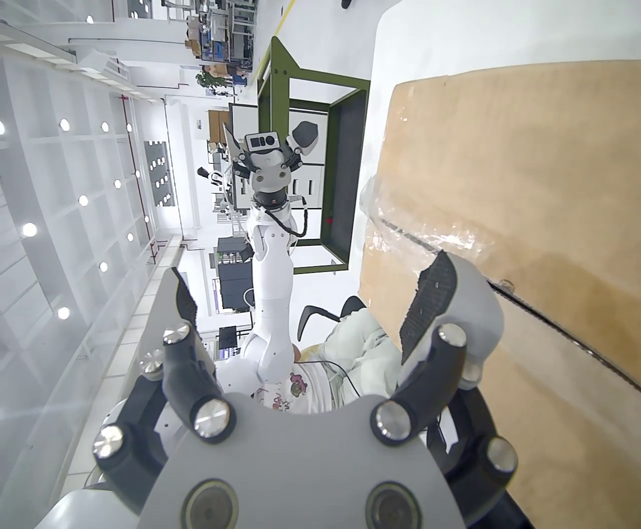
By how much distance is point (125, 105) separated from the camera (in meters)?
5.717

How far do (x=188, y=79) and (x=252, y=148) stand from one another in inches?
281.20

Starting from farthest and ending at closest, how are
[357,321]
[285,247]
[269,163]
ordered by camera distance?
[357,321] → [285,247] → [269,163]

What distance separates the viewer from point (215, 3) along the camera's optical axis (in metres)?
4.001

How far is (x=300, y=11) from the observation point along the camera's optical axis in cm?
240.6

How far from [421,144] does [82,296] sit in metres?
6.562

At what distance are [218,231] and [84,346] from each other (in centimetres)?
383.3

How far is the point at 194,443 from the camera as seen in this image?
52 mm

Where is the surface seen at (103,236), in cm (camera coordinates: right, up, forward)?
(-482.3, 46.6, 517.3)

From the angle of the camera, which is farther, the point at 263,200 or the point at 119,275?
the point at 119,275

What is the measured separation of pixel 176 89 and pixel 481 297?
7.795 m

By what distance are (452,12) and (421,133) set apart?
29.2 cm

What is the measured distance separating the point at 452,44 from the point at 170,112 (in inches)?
290.50

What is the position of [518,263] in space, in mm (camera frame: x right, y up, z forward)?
(112, -4, 126)

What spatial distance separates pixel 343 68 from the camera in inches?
69.65

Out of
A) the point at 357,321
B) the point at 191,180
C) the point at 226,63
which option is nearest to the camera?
the point at 357,321

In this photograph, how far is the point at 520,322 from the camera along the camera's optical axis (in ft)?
0.424

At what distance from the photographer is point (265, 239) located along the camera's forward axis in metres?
0.472

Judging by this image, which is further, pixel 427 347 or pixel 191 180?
pixel 191 180

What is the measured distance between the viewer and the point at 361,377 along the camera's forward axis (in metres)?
0.705

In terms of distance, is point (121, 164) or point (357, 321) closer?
point (357, 321)

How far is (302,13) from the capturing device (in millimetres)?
2347

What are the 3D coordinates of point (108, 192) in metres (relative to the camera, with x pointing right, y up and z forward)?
(-4.881, 1.513, 5.359)
